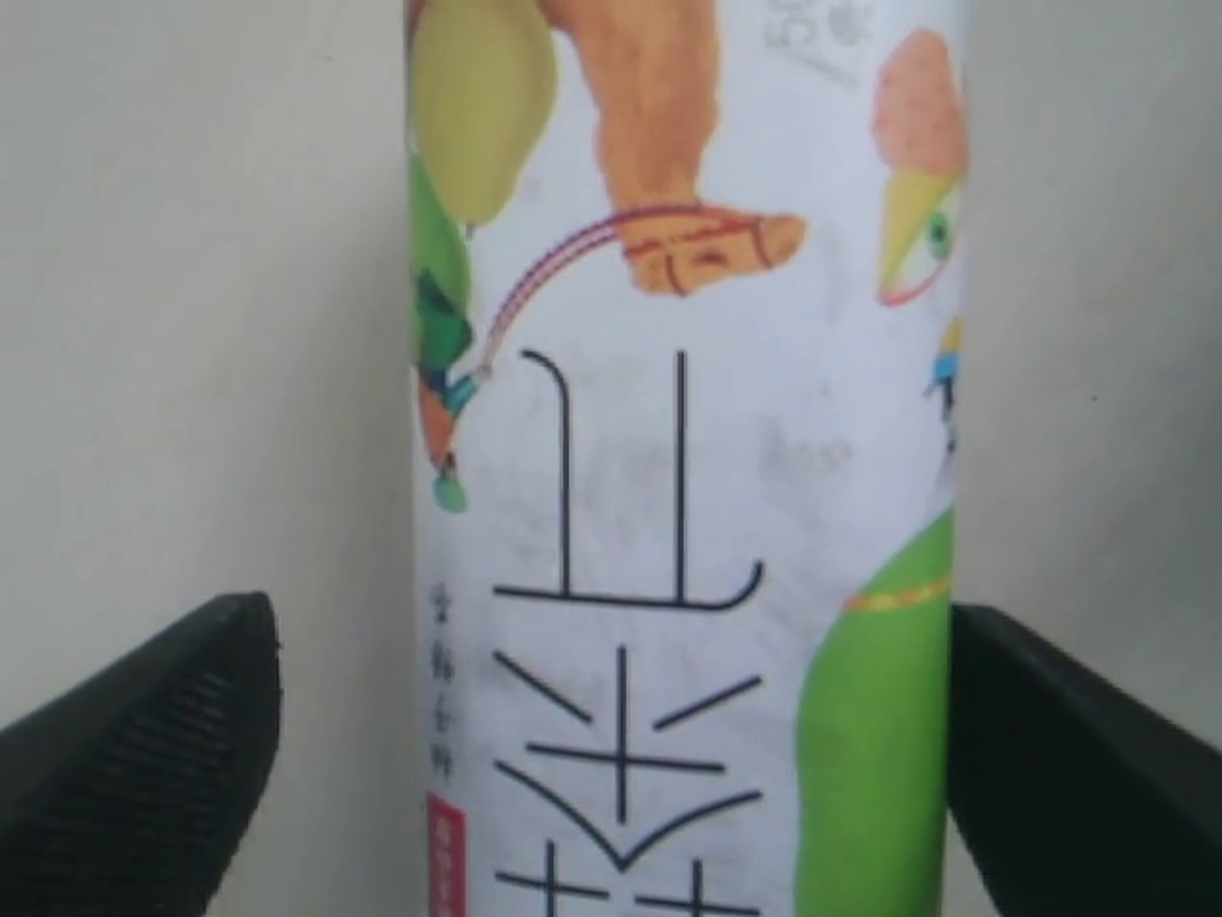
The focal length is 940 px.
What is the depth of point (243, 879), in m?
0.184
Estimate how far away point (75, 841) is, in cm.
7.7
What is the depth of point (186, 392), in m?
0.178
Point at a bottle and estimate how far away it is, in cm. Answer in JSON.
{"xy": [688, 480], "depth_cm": 9.1}
